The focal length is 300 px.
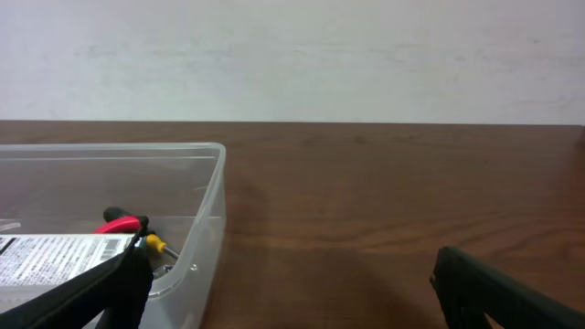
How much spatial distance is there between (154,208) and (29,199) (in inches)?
6.26

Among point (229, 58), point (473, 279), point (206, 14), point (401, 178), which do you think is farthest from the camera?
point (229, 58)

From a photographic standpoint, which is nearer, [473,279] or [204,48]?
[473,279]

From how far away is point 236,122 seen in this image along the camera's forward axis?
0.625 metres

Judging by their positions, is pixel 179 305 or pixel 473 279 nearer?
pixel 473 279

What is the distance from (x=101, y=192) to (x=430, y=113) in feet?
1.912

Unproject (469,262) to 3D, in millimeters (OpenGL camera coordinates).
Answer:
(49, -27, -81)

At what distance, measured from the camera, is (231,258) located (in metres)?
0.314

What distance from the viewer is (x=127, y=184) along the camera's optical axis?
35.5 cm

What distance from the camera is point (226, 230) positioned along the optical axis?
35.1 cm

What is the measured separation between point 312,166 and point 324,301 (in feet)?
0.767

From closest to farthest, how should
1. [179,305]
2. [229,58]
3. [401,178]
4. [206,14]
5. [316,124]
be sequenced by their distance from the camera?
1. [179,305]
2. [401,178]
3. [206,14]
4. [229,58]
5. [316,124]

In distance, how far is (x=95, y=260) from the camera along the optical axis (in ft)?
0.758

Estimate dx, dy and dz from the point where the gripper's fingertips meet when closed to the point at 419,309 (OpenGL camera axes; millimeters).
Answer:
(115, -95, -167)

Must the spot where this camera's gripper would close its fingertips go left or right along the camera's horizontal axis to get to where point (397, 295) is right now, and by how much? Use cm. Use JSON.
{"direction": "right", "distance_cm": 10.0}

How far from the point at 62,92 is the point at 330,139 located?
0.568 metres

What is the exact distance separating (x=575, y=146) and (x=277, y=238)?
22.03 inches

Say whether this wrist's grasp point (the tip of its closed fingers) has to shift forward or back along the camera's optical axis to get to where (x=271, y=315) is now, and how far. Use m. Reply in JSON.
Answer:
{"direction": "forward", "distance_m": 0.163}

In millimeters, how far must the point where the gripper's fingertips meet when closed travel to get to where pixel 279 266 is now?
221

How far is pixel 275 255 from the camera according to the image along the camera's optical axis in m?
0.317

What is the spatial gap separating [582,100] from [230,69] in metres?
0.675

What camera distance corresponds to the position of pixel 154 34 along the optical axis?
0.540 m

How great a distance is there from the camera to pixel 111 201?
1.221 ft

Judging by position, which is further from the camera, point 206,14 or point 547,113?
point 547,113

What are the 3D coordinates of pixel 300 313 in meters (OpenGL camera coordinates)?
(0.009, -0.132, -0.260)

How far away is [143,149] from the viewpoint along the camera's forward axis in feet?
1.074

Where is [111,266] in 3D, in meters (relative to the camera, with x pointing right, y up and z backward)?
(-0.047, -0.027, -0.078)
